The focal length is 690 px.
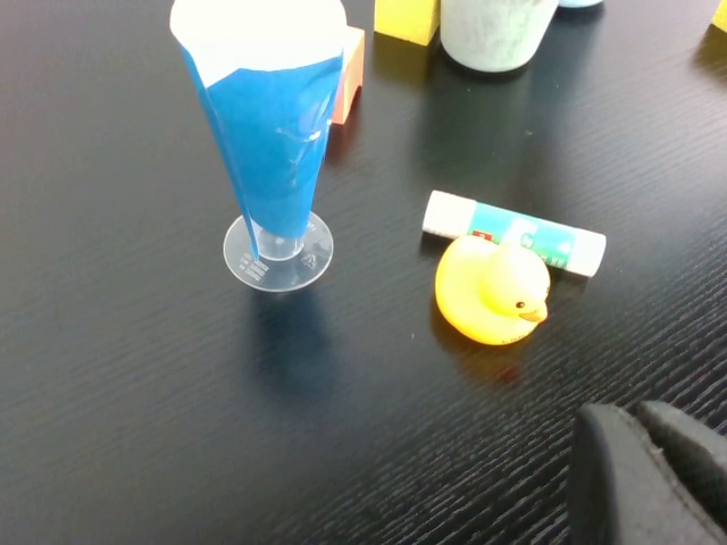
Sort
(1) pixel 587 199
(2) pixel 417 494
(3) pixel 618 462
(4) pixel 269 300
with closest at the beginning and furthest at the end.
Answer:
(3) pixel 618 462, (2) pixel 417 494, (4) pixel 269 300, (1) pixel 587 199

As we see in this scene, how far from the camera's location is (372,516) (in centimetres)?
26.1

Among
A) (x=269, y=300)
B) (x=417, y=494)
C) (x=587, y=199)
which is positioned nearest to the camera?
(x=417, y=494)

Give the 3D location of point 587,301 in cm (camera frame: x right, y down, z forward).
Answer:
(10.5, 1.0, 32.9)

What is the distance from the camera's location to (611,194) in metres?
0.373

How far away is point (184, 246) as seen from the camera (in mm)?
336

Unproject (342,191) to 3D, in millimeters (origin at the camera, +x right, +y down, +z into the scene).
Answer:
(-13, -47, 364)

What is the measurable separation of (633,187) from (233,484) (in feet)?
0.849

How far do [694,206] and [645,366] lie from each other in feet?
0.368

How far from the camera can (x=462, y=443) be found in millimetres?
281

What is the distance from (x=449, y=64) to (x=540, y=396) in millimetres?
234

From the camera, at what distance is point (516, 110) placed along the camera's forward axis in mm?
412

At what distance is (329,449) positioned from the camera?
0.908ft

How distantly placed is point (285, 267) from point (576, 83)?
0.229m

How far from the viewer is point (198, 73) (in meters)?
0.230

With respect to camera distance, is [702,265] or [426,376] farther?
[702,265]

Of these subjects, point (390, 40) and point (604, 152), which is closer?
point (604, 152)

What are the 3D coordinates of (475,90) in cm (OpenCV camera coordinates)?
(6.6, -11.5, 42.2)

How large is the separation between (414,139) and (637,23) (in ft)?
0.662

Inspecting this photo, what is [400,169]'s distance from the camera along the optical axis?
37.7 cm

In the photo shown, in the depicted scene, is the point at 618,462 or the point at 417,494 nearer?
the point at 618,462

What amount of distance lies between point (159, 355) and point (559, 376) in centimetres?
17.4

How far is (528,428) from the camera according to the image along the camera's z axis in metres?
0.287
